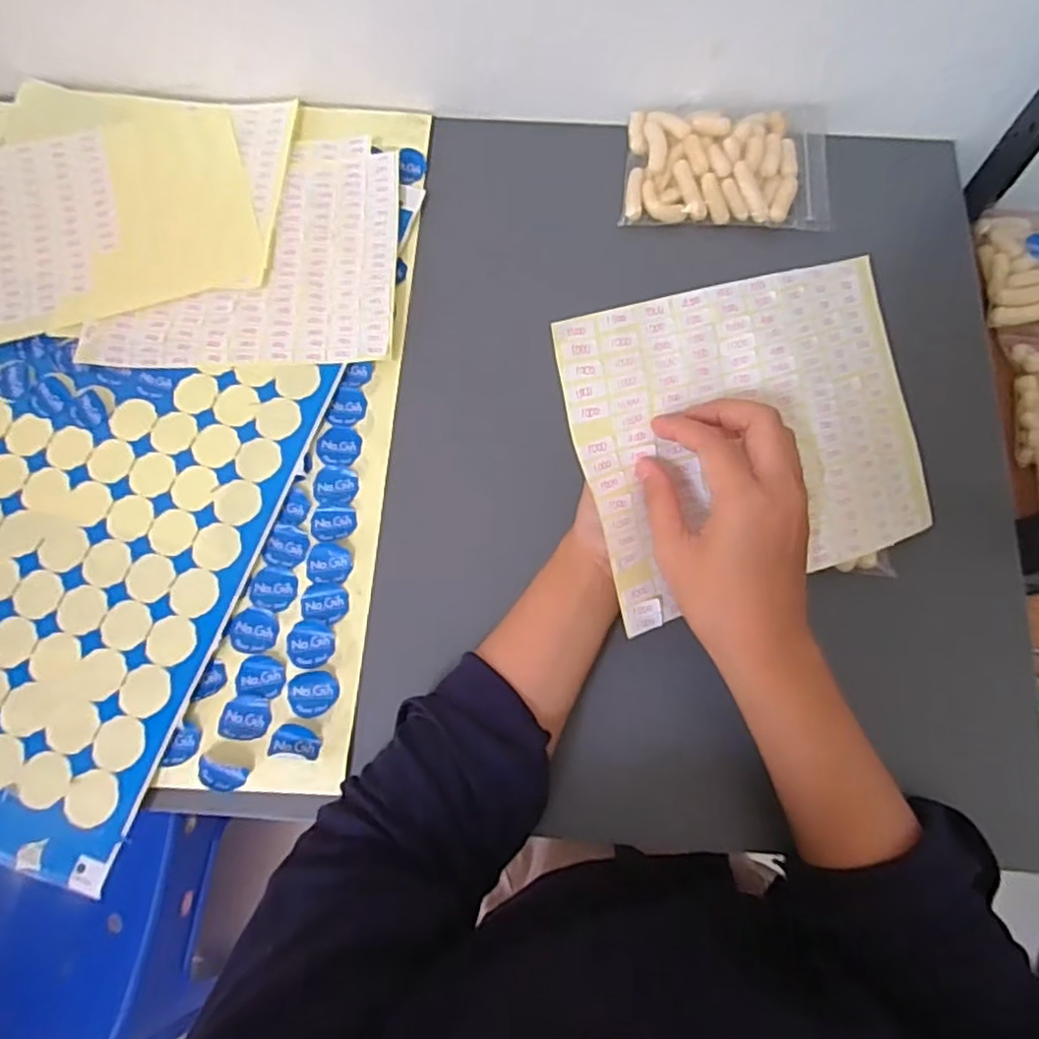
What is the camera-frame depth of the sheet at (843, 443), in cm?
35.6
